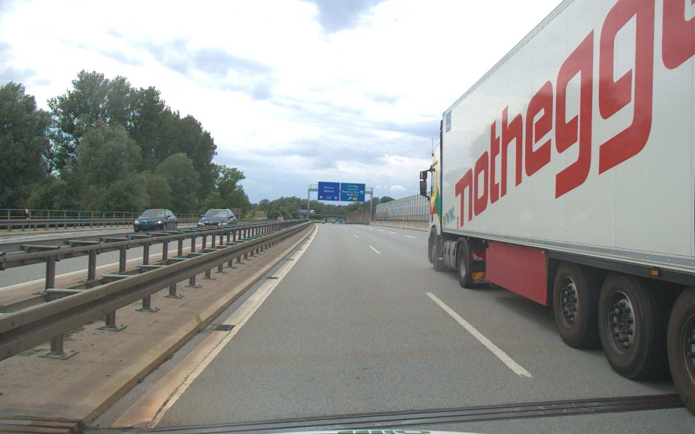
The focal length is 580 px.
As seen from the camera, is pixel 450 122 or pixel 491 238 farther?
pixel 450 122

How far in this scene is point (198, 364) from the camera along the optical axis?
244 inches

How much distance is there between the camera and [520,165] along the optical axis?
866 cm

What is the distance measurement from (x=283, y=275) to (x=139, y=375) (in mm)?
9821

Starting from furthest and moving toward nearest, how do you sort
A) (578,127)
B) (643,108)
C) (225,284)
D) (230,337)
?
(225,284)
(230,337)
(578,127)
(643,108)

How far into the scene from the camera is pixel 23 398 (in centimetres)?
451

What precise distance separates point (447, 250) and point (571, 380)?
896cm

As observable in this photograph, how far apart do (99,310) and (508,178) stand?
6233mm

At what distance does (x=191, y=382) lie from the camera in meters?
5.44

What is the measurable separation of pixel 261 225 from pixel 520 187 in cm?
2362

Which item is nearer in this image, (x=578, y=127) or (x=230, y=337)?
(x=578, y=127)

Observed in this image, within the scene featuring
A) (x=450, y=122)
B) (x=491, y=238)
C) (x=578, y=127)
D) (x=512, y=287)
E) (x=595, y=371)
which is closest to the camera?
(x=595, y=371)

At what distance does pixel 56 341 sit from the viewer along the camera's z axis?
472 cm

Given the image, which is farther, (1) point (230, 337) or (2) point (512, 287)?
(2) point (512, 287)

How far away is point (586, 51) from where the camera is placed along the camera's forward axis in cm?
639

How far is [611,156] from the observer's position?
5.81 metres

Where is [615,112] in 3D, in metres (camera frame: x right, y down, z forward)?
(2.58, -0.95, 5.75)

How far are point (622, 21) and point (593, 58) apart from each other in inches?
25.7

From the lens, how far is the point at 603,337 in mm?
6161

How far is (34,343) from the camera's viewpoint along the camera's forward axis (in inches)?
172

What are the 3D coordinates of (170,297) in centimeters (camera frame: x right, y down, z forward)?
(-296, 131, 950)

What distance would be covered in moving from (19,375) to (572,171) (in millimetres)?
5956

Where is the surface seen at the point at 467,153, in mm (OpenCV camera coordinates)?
(2394, -1197, 12227)
